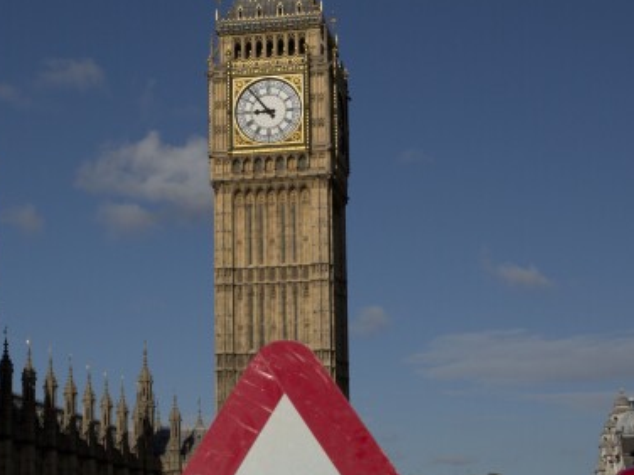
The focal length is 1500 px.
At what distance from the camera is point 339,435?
3.59 m

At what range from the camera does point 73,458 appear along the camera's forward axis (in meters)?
67.3

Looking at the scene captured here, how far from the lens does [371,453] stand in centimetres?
358

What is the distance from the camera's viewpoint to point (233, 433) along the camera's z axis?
3.58m

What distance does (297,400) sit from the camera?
143 inches

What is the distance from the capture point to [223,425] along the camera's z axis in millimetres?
3593
